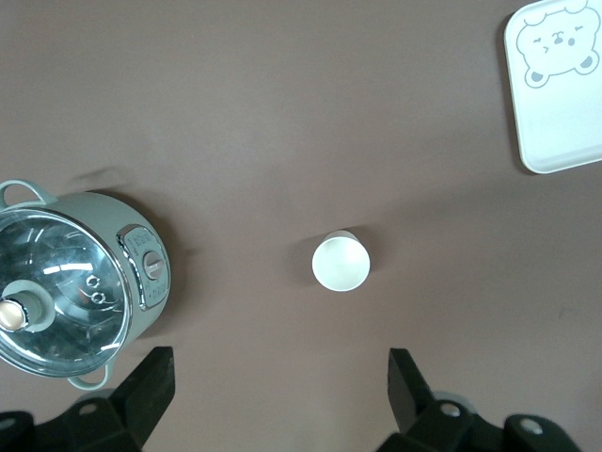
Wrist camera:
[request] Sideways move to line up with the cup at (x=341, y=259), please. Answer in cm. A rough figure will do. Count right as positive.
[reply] 6
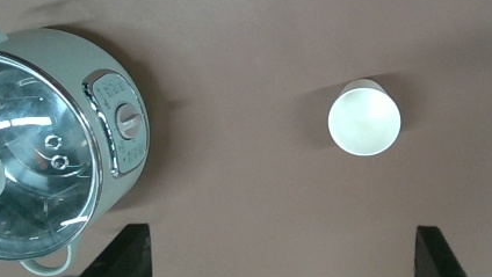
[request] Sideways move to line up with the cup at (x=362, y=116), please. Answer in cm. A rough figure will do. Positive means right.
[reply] 6
